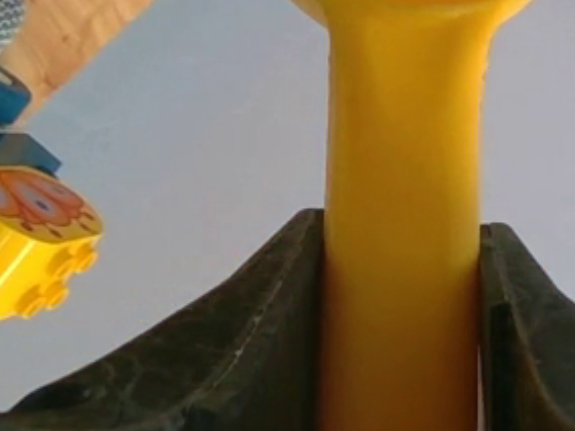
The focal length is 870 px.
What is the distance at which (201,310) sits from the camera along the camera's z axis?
0.341 ft

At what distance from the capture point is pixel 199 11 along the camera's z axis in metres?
0.515

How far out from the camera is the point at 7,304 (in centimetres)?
29.6

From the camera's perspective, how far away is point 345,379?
0.117 meters

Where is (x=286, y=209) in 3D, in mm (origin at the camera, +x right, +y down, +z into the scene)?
(1, -4, 493)

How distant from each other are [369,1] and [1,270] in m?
0.193

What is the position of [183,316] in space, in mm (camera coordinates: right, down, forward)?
(-11, 11, 103)

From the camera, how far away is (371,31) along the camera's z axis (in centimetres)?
12.5

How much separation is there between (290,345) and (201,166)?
0.398 metres

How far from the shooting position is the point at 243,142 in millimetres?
499

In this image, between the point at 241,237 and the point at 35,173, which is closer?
the point at 35,173

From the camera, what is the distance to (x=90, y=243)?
0.315 metres

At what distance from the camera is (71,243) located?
0.985 feet

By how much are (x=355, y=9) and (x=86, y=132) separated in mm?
392

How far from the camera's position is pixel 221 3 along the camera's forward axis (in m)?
0.516

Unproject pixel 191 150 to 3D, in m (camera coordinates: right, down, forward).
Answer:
(-0.051, -0.037, 0.499)

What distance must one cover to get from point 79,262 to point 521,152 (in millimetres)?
284

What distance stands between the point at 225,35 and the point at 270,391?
0.439 meters

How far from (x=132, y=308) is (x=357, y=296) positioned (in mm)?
375

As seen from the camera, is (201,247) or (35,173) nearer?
(35,173)
